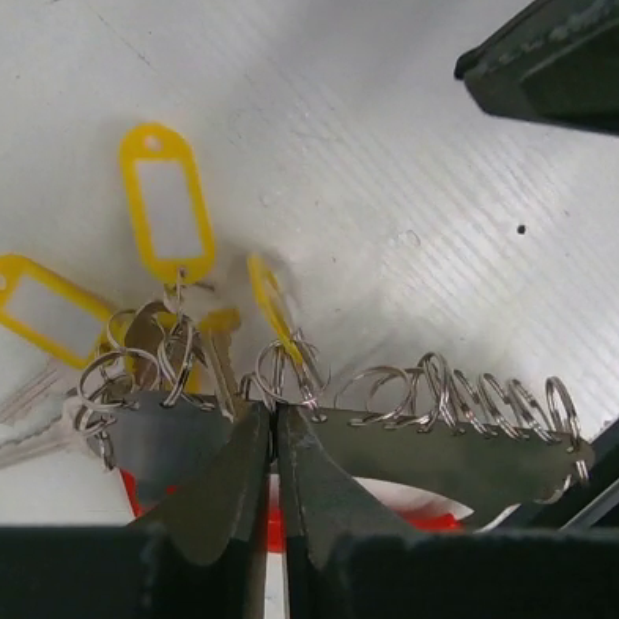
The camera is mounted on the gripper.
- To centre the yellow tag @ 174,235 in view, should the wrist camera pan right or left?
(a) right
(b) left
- b
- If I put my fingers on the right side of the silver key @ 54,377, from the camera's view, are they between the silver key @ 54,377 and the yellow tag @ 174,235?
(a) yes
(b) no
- a
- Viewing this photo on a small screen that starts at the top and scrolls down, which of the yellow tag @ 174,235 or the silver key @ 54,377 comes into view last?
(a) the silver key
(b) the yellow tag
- a
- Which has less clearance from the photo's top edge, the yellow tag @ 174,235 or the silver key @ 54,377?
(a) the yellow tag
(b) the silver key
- a
